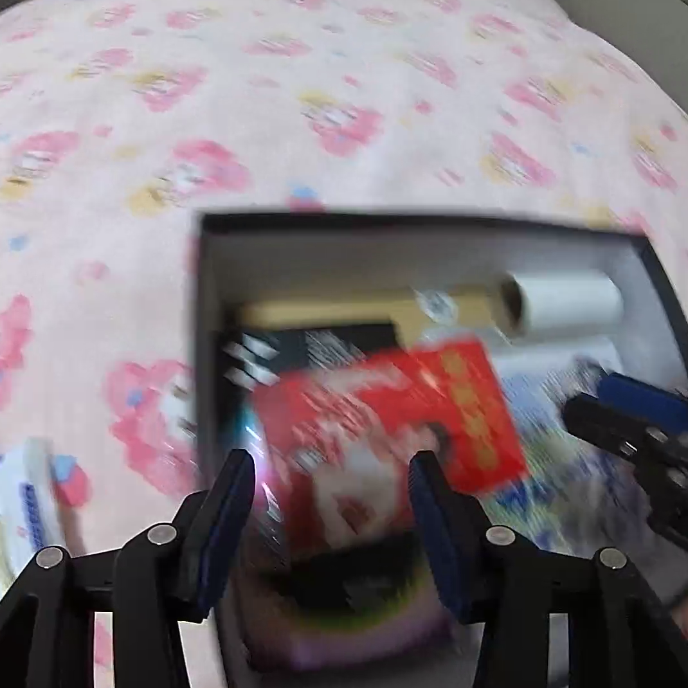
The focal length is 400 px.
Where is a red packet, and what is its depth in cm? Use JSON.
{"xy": [343, 434], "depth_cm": 19.7}
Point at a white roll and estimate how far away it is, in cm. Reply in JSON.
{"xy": [564, 300], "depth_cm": 22.9}
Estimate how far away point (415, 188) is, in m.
0.31
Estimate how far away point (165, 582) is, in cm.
6.2
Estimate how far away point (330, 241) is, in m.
0.19
